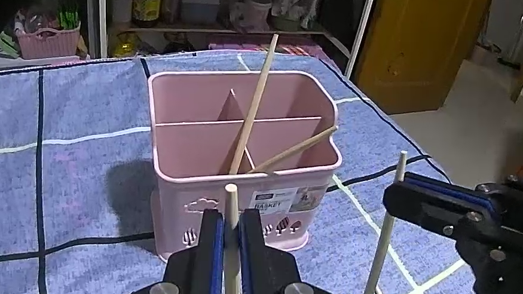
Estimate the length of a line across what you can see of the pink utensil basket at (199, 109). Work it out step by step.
Actual size ≈ 15.1 cm
Opposite edges: (154, 165), (341, 161)
Apparent size = √((341 - 154)² + (165 - 161)²) = 187 px
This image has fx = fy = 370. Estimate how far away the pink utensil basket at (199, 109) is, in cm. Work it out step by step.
Distance = focal length × actual size / apparent size = 370 × 15.1 / 187 = 29.9 cm
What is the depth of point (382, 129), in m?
0.518
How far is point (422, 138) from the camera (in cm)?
178.2
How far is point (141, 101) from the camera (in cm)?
48.8
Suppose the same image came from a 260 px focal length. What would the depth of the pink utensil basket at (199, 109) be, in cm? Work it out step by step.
Distance = focal length × actual size / apparent size = 260 × 15.1 / 187 = 21.0 cm
